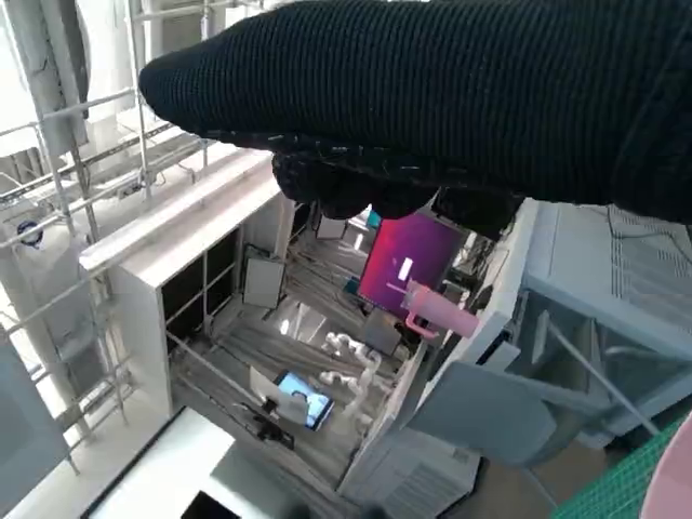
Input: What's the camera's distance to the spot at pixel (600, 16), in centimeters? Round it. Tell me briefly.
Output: In camera coordinates, the spot at pixel (600, 16) has a depth of 6 centimetres.
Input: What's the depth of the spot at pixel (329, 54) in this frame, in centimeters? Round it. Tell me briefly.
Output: The range from the camera to the spot at pixel (329, 54) is 7 centimetres.
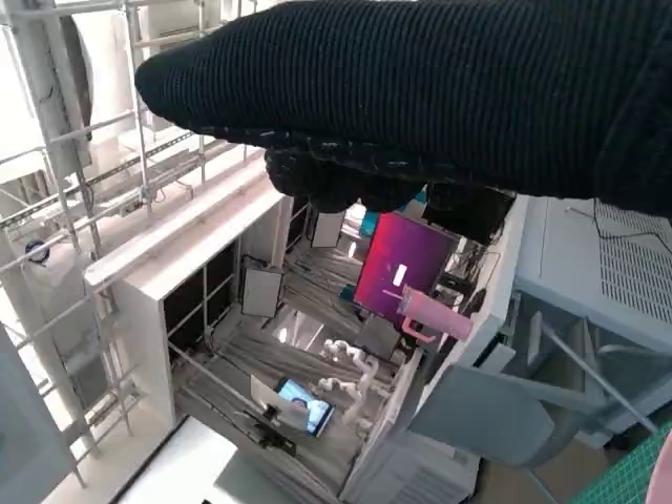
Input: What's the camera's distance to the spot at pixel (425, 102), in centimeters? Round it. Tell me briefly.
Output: In camera coordinates, the spot at pixel (425, 102) has a depth of 6 centimetres.
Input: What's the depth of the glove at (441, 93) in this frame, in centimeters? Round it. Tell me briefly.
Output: The range from the camera to the glove at (441, 93) is 6 centimetres.
